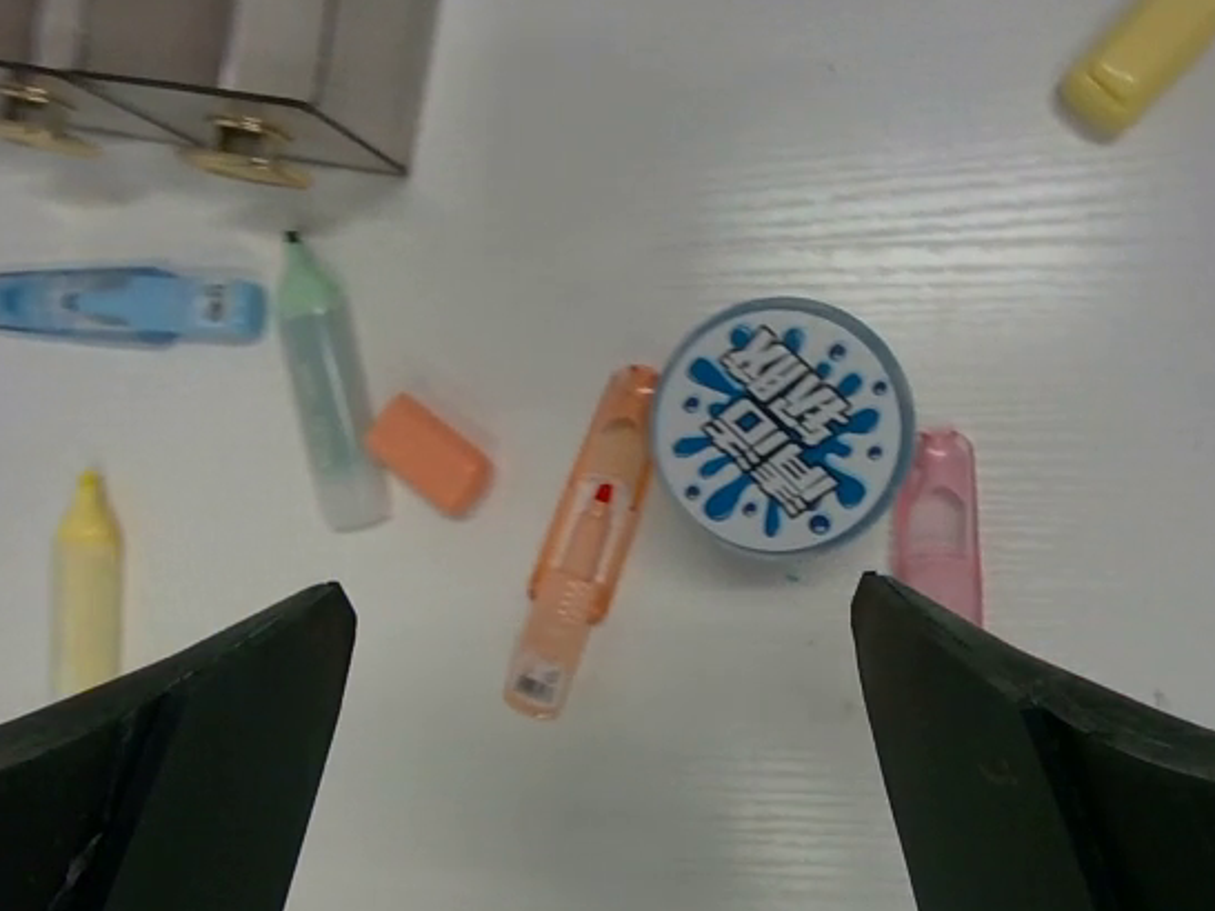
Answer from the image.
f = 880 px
In reality, the orange-capped highlighter at 598,507 is 2.6 centimeters wide.
Going straight from the yellow marker at 1171,25 to the orange-capped highlighter at 598,507 covers 21.4 centimeters.
The longest visible dimension of the orange-capped highlighter at 598,507 is 11.9 centimeters.
